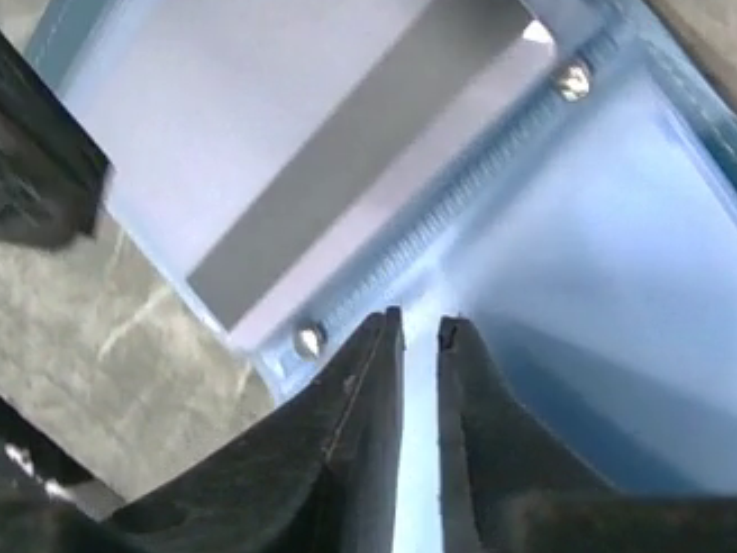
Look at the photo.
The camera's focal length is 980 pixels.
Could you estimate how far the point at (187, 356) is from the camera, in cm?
Depth: 21.3 cm.
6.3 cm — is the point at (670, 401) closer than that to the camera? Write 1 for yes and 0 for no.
0
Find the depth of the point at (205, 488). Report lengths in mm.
It's roughly 85 mm from the lens.
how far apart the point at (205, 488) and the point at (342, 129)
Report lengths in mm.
Close to 84 mm.
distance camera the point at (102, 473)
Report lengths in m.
Estimated at 0.240 m.
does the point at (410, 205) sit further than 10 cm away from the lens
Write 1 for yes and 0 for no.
1
